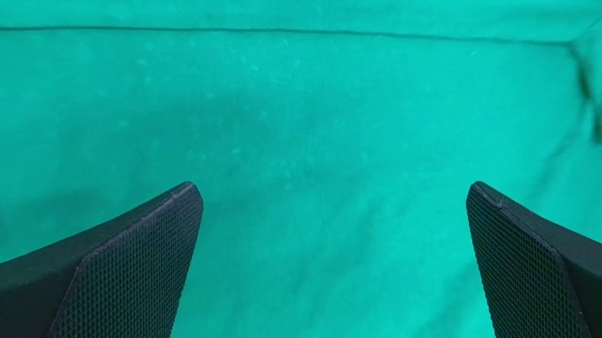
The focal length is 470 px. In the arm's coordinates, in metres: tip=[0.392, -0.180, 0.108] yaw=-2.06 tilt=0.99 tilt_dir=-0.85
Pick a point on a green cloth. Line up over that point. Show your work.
Green cloth: at (334, 41)
Going straight down, the gripper lands at: (253, 178)
Gap right in the image ≈ 0.043 m
Gap up in the image ≈ 0.069 m
Image right, in the arm's axes = (cos(yaw), sin(yaw)) = (cos(-2.06), sin(-2.06)) = (-0.470, -0.883)
Image up, in the arm's axes = (-sin(yaw), cos(yaw)) = (0.883, -0.470)
Move = gap right · image right + gap up · image up = 0.043 · (-0.470, -0.883) + 0.069 · (0.883, -0.470) = (0.041, -0.070) m
Goal = tip + move = (0.392, -0.180) + (0.041, -0.070) = (0.433, -0.250) m
Distance to move = √(0.041² + (-0.070)²) = 0.081 m
Lined up before the move (within 0.02 m)? 0.081 ≥ 0.02, so no
